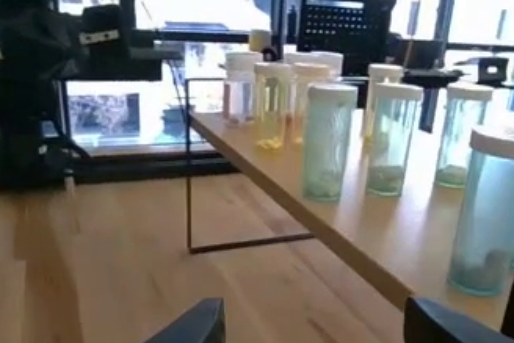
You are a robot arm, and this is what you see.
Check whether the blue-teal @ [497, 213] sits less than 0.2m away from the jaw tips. yes
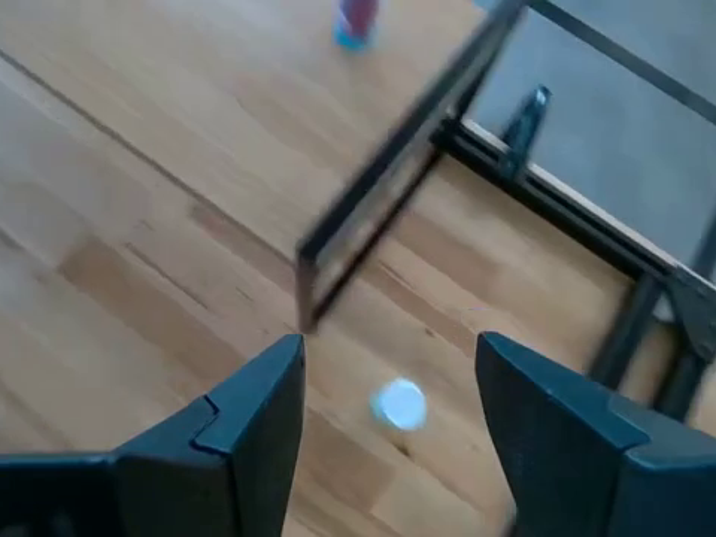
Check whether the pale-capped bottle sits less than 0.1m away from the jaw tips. no
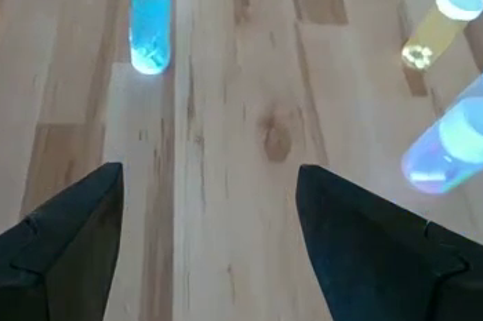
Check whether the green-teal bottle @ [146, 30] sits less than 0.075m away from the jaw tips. no
